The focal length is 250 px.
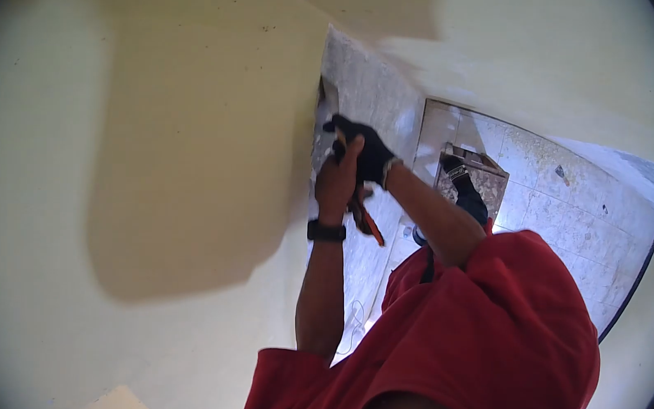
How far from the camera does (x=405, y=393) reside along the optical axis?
0.151 metres

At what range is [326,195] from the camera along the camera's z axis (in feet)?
1.269

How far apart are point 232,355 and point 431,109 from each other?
6.202ft

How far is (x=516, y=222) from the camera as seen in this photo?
63.18 inches

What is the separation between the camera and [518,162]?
59.24 inches

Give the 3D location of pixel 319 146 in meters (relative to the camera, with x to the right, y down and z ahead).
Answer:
(-0.014, -0.116, 0.493)

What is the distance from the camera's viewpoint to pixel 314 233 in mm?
391

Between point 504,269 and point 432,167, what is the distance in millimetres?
1862

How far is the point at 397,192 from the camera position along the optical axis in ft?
1.287

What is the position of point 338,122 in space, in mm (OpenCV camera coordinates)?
(20, -144, 429)

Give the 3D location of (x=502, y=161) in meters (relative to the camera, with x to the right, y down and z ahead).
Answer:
(1.359, -0.322, 1.575)

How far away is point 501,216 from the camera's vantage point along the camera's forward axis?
1695 millimetres

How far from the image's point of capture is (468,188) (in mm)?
1041

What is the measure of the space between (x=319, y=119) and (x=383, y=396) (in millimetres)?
444

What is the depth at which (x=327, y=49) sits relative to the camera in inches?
16.07
